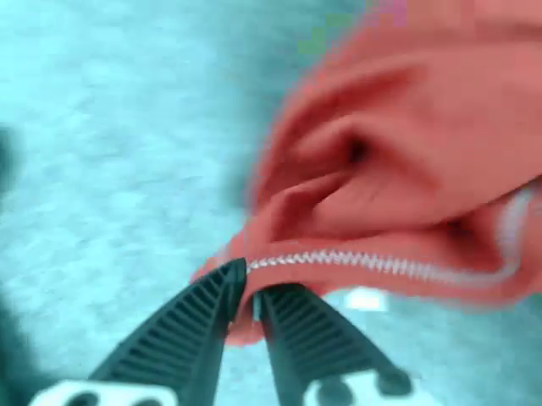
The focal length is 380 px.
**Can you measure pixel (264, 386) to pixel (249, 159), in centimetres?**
13.2 centimetres

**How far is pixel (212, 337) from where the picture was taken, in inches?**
3.9 inches

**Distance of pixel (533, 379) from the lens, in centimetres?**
20.4 centimetres

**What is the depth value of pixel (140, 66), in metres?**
0.161 metres

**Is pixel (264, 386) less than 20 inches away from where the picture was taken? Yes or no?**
Yes

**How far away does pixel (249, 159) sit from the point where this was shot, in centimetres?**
17.1 centimetres

